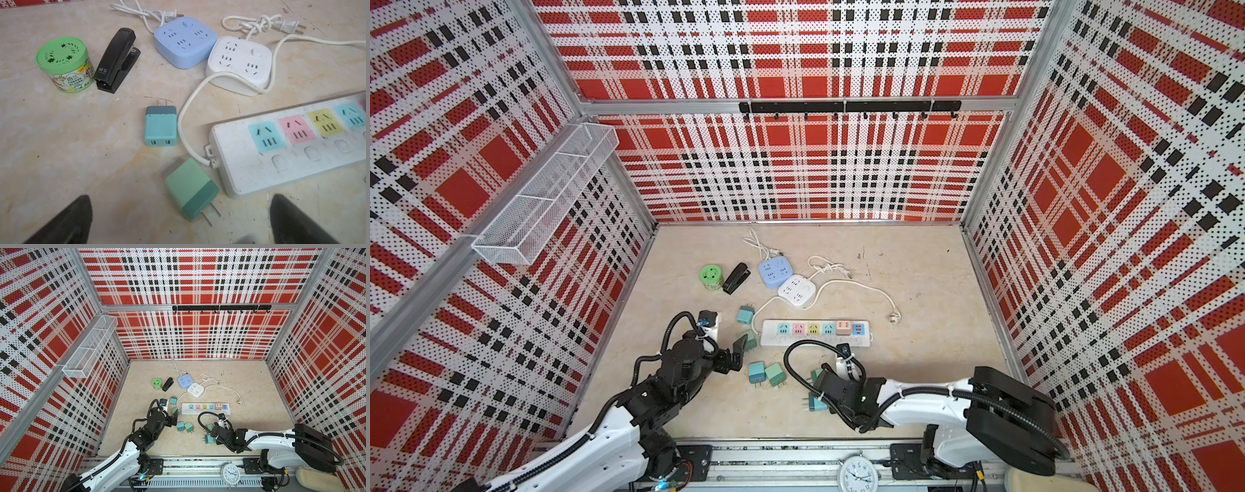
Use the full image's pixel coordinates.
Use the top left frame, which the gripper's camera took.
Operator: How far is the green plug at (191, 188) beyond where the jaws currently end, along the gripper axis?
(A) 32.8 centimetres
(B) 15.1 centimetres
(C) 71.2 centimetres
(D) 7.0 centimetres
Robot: (D) 7.0 centimetres
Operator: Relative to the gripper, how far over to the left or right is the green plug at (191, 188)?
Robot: right 1.2 centimetres
